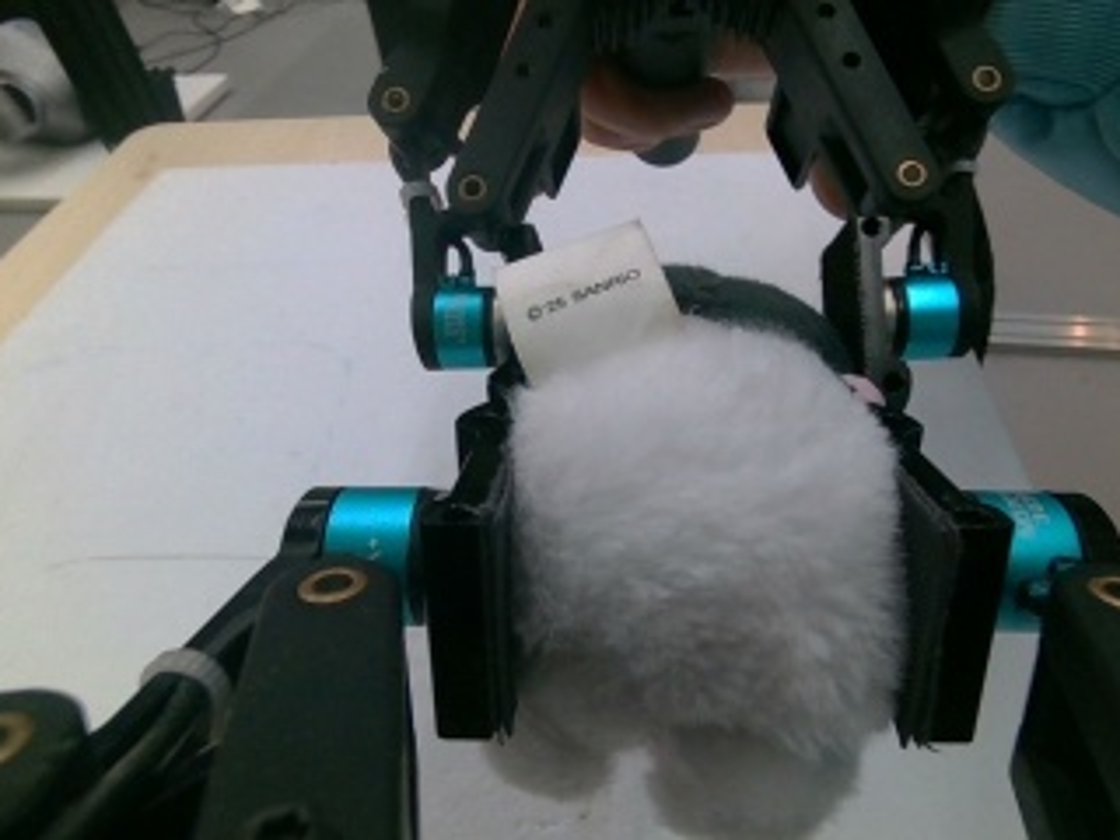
[INFO] the white label seen at (586,302) width across (cm): 2.1
[INFO] the white label seen at (586,302) or the white fluff farther away: white label
